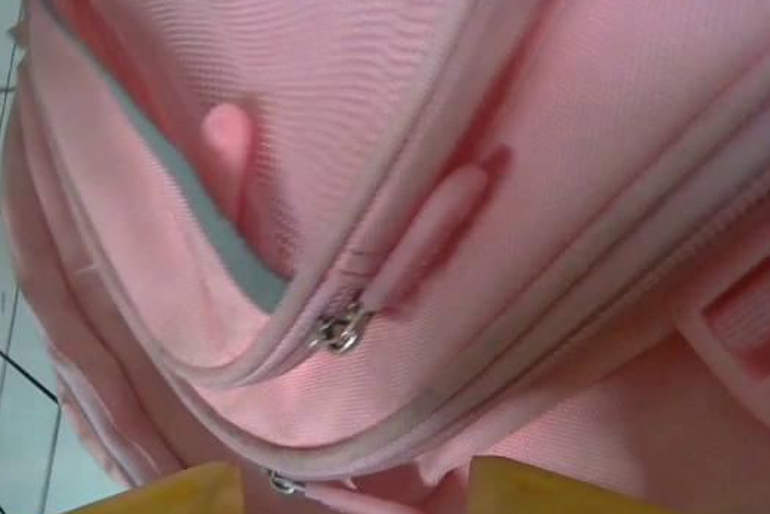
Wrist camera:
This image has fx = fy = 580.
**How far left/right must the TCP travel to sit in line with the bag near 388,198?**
6 millimetres to the right

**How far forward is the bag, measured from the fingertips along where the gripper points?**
roughly 23 millimetres

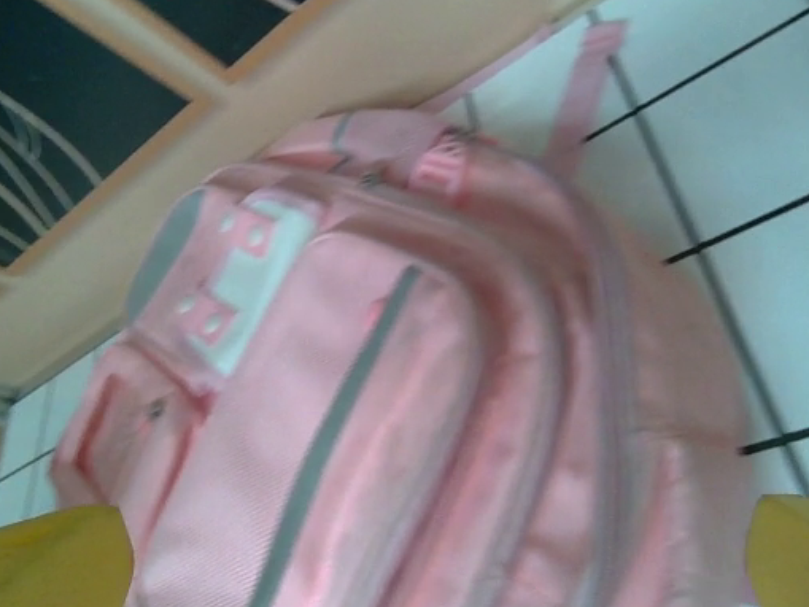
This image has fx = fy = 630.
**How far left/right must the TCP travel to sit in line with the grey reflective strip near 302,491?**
54 millimetres to the left

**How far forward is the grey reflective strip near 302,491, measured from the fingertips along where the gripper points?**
roughly 141 millimetres

